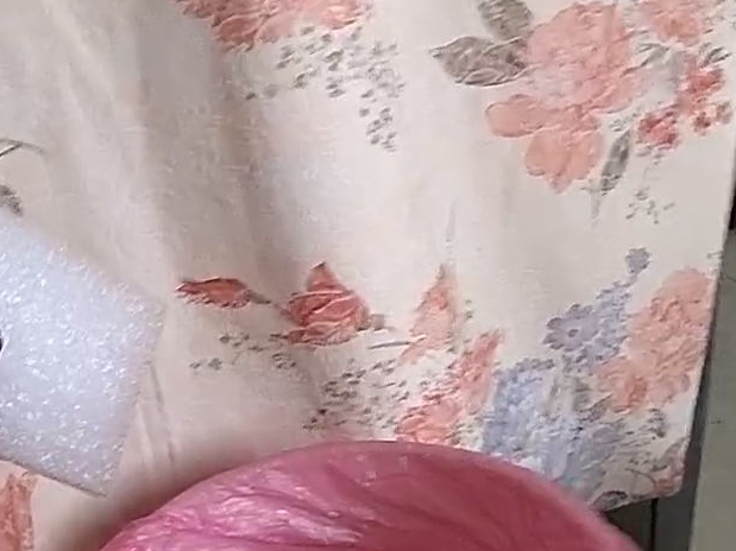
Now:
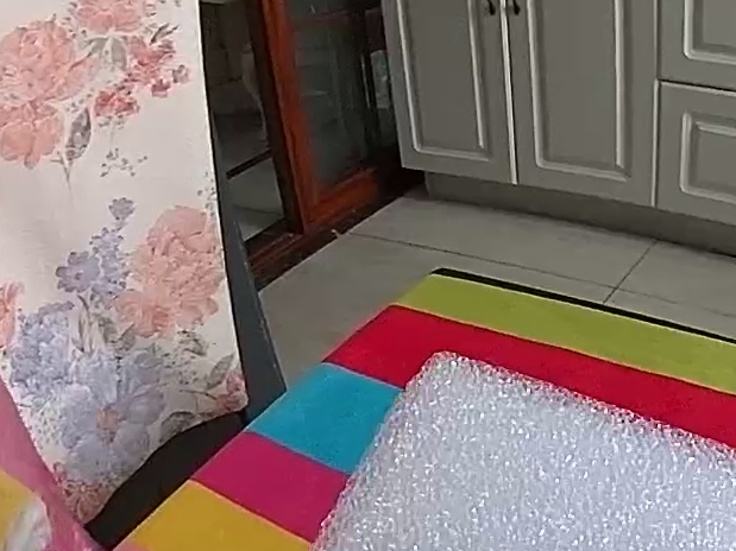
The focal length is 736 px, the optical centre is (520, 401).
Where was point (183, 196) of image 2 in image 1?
[695, 256]
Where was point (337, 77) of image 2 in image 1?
hidden
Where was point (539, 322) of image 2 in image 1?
out of view
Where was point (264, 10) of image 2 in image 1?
hidden
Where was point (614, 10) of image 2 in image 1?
out of view
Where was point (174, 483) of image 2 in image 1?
out of view
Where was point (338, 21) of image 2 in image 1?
hidden
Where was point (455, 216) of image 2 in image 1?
out of view
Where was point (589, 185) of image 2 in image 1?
out of view
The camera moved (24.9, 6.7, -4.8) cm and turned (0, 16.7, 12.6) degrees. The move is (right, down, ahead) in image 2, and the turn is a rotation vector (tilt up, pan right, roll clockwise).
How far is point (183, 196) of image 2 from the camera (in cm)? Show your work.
Match in image 1: (695, 256)
Lens distortion: too large to triangulate
Depth ≈ 58.9 cm
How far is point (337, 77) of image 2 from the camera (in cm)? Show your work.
Match in image 1: hidden, so can't triangulate
Depth ≈ 196.0 cm
